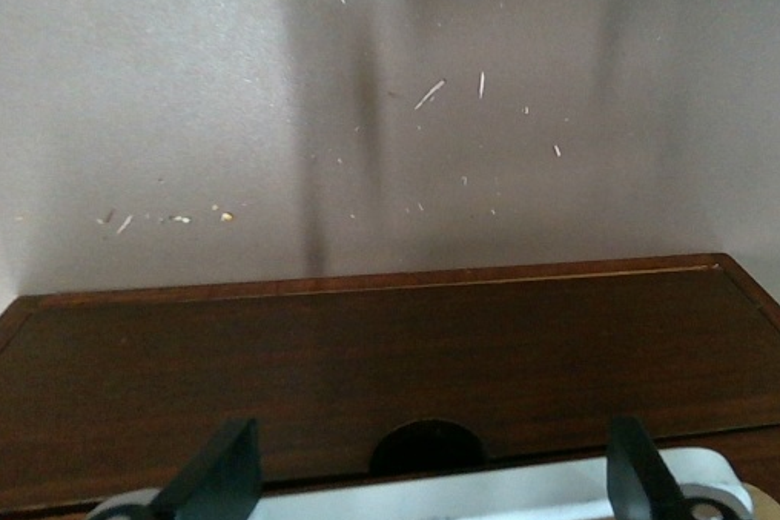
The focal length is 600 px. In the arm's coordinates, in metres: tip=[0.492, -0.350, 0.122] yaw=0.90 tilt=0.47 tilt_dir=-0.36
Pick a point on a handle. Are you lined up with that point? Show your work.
Handle: pixel (481, 510)
Going straight down, the gripper lands at: (432, 441)
Offset right in the picture ~ 0.010 m
Offset up in the picture ~ -0.001 m
Picture right, in the arm's axes = (cos(yaw), sin(yaw)) = (cos(0.90), sin(0.90)) = (0.622, 0.783)
Picture up, in the arm's axes = (-sin(yaw), cos(yaw)) = (-0.783, 0.622)
Move = offset right * picture right + offset up * picture up = 0.010 * (0.622, 0.783) + (-0.001) * (-0.783, 0.622) = (0.007, 0.007) m
Target = tip + move = (0.492, -0.350) + (0.007, 0.007) = (0.499, -0.343) m
Distance to move = sqrt(0.007**2 + 0.007**2) = 0.010 m
Lined up (within 0.02 m)? 0.010 < 0.02, so yes
